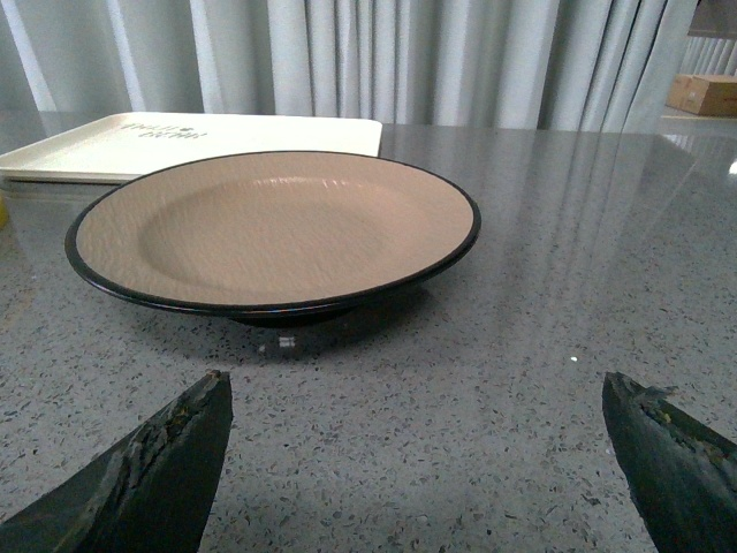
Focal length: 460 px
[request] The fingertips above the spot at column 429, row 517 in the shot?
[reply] yes
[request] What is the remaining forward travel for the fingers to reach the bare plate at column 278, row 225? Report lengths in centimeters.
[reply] around 21.0 cm
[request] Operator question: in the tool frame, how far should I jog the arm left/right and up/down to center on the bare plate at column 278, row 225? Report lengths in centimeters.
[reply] 7.0 cm left, 5.1 cm down
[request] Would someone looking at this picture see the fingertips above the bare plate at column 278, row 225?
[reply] no
